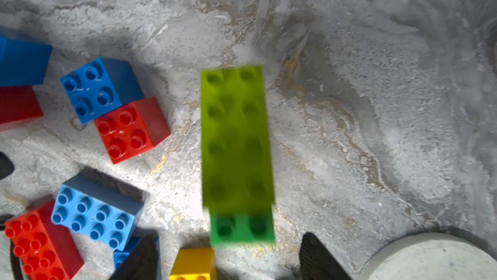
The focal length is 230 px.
The lime-green brick at (237, 173), when compared with the lego at (102, 87) in the photo, sits on the right.
The vertical direction in the picture that takes the lime-green brick at (237, 173) to the lego at (102, 87) is up.
